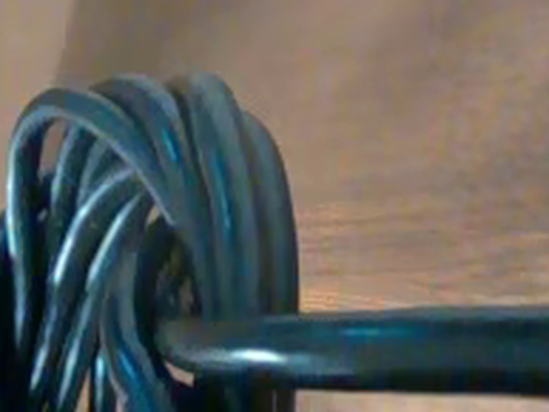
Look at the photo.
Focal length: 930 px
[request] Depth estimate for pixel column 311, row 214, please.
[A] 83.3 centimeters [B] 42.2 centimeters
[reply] [B]
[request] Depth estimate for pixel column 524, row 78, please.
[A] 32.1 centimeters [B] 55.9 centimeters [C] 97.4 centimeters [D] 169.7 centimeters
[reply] [A]
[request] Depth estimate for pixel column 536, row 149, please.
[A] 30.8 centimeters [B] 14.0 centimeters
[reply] [A]
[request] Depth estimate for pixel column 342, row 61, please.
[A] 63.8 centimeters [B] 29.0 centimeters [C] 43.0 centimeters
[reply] [C]
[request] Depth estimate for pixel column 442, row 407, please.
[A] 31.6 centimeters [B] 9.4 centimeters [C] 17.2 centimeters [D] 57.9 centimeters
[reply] [A]
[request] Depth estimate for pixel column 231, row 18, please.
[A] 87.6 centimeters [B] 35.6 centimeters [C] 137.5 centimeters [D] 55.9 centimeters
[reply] [D]
